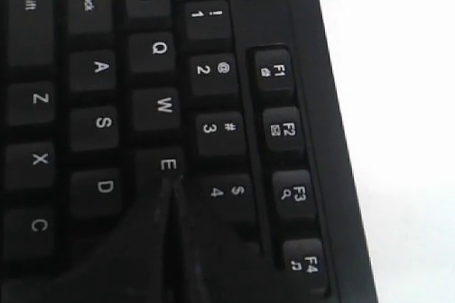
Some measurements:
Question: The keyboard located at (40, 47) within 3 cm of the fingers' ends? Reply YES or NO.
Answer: NO

